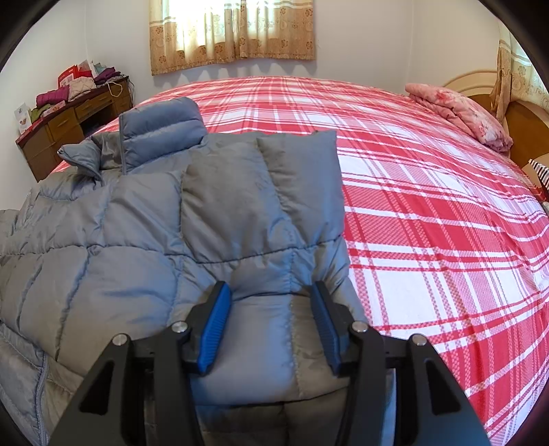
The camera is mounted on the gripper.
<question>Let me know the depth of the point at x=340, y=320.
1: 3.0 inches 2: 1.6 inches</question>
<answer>1</answer>
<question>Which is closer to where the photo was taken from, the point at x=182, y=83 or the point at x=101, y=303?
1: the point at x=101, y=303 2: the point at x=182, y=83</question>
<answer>1</answer>
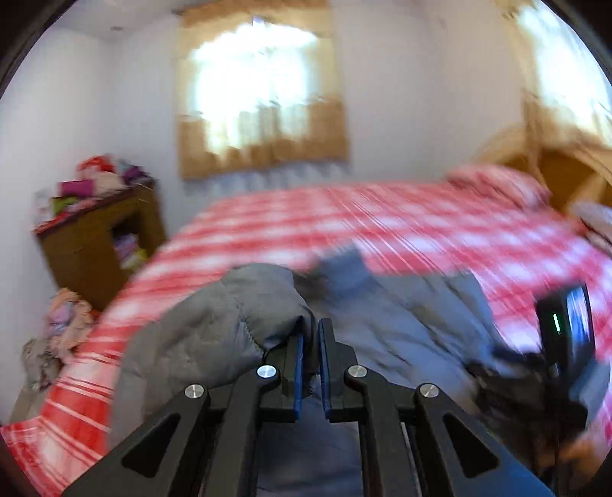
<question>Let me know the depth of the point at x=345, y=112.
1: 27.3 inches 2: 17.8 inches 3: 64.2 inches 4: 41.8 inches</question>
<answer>3</answer>
